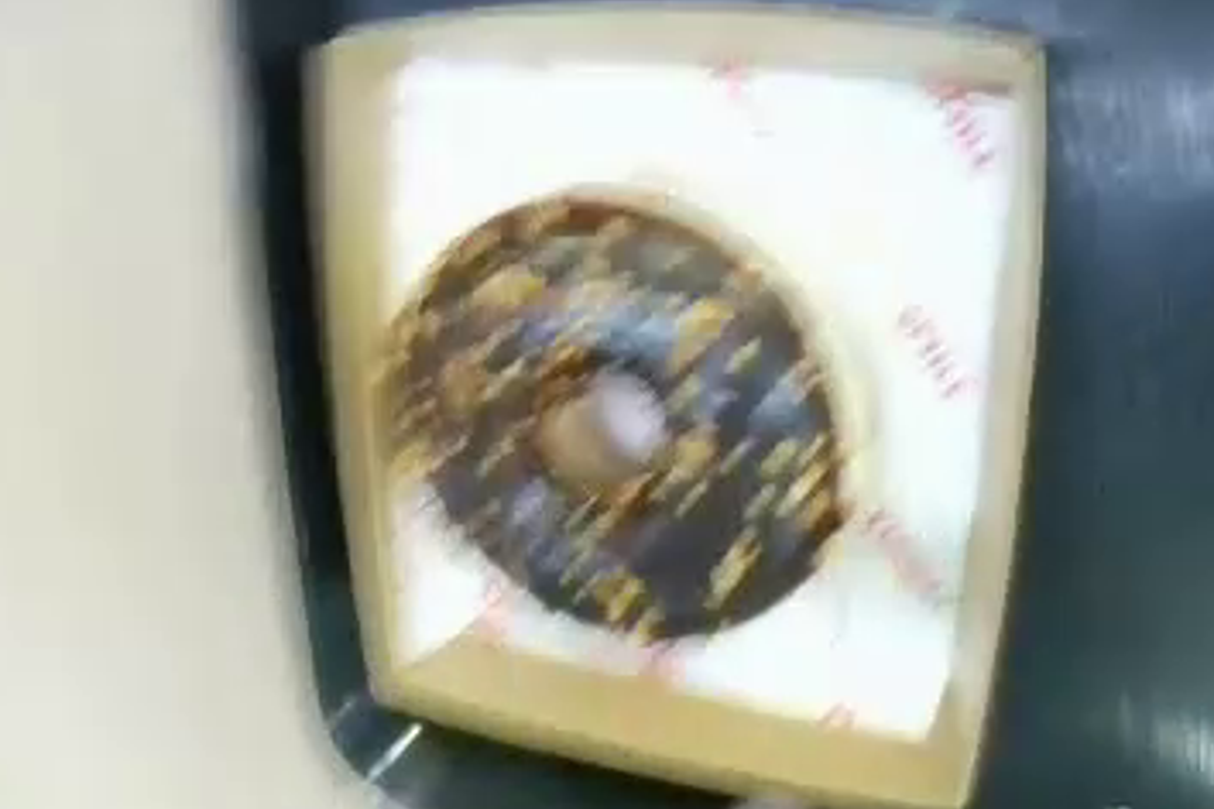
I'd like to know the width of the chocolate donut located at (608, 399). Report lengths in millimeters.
93 millimeters
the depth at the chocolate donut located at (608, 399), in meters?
0.232 meters
